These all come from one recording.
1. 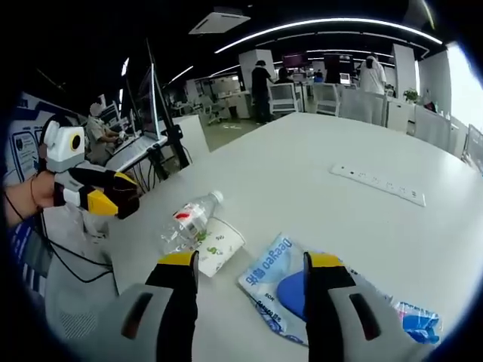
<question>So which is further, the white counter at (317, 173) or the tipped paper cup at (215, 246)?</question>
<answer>The white counter</answer>
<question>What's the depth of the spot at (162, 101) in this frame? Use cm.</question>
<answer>48.5 centimeters</answer>
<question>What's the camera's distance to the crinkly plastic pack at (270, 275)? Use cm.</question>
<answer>20.1 centimeters</answer>
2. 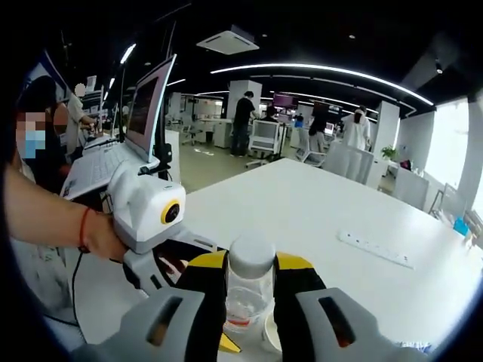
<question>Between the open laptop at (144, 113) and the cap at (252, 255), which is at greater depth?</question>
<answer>The open laptop</answer>
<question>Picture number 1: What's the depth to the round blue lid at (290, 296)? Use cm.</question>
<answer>16.8 centimeters</answer>
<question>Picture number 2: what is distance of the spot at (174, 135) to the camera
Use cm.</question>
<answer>161.1 centimeters</answer>
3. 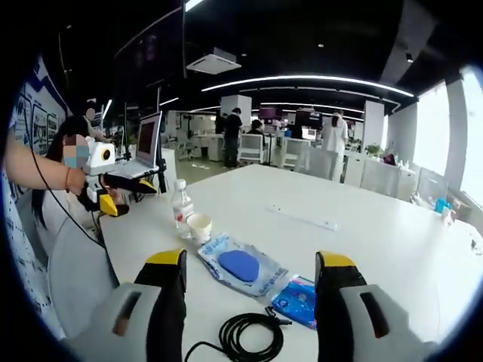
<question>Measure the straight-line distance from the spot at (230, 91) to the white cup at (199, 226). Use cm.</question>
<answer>606.1 centimeters</answer>
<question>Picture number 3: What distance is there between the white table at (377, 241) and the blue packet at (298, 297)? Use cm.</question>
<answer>38.6 centimeters</answer>
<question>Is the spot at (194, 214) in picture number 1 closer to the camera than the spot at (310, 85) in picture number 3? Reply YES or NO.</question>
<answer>YES</answer>
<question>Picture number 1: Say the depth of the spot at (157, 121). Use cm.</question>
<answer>38.4 centimeters</answer>
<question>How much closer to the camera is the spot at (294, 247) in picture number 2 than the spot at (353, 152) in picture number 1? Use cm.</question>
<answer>10.7 centimeters</answer>
